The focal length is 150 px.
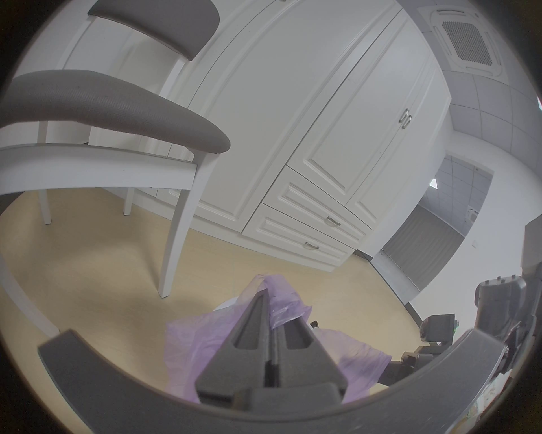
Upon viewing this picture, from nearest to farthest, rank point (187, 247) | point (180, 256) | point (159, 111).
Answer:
point (159, 111)
point (180, 256)
point (187, 247)

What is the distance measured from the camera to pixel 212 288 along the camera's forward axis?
1.470 ft

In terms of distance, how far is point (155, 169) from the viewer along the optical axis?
5.38 inches

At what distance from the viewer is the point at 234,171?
517 mm

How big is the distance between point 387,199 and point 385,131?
1.384 feet

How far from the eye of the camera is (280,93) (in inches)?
15.76

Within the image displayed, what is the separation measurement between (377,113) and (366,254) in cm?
217.6

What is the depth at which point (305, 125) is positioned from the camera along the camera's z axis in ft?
1.55

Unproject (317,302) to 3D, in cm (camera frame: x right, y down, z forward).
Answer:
(24.1, 43.7, 67.6)

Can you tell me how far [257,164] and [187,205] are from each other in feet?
1.19

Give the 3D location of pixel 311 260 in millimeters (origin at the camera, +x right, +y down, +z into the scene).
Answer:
(260, 270, 895)

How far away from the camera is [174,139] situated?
117 mm

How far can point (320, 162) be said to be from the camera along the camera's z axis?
562 millimetres

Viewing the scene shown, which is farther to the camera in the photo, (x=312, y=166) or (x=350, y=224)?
(x=350, y=224)

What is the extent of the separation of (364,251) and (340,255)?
1464 millimetres

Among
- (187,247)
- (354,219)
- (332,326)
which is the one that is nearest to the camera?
(187,247)

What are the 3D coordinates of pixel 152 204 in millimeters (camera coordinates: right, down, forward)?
(-496, -56, 512)

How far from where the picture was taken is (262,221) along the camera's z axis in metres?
0.66

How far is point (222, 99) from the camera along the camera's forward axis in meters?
0.38

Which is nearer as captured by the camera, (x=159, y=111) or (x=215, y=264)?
(x=159, y=111)

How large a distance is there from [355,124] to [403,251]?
5994 mm

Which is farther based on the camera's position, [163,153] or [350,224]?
[350,224]

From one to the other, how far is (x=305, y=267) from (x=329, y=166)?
634 millimetres
